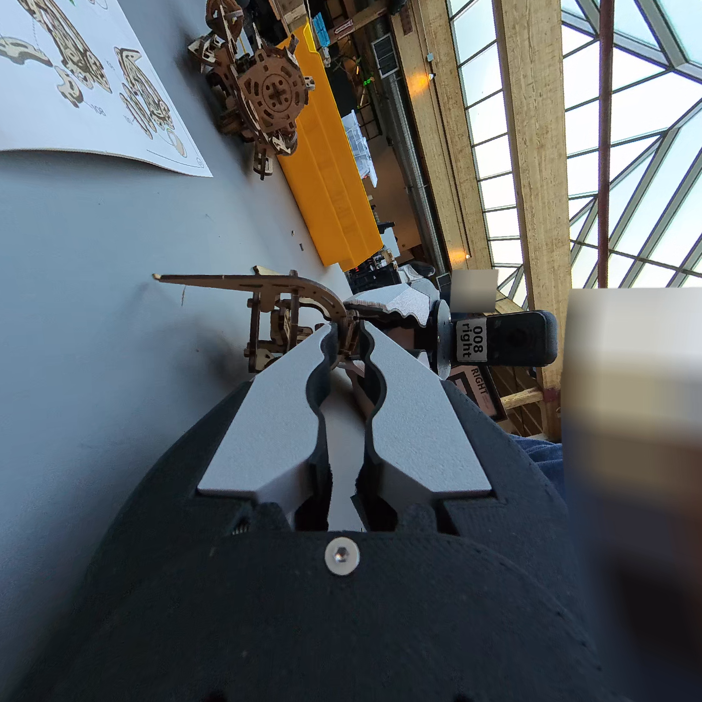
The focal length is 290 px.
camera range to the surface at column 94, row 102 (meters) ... 0.11
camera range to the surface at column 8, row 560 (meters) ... 0.06
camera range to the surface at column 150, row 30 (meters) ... 0.19
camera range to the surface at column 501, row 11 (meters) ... 3.11
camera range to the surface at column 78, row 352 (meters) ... 0.08
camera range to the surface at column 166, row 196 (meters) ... 0.15
